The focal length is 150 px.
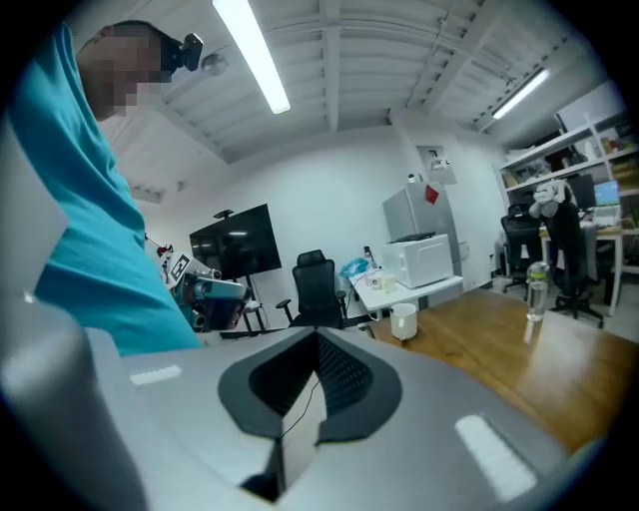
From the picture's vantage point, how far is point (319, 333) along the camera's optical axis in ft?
0.313

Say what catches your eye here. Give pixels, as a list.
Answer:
- mug [403,319]

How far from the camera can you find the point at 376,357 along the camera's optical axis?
6.3 centimetres

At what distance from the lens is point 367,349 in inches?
2.85

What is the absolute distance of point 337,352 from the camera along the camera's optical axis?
0.078m

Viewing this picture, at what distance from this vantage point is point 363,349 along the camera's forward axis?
0.236ft

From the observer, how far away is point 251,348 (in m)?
0.069

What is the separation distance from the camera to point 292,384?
7.6 centimetres

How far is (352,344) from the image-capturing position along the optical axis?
0.079 m

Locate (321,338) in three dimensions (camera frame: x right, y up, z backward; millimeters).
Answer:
(2, -59, -94)

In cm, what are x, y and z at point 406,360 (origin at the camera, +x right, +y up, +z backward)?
(4.3, -5.4, -5.9)
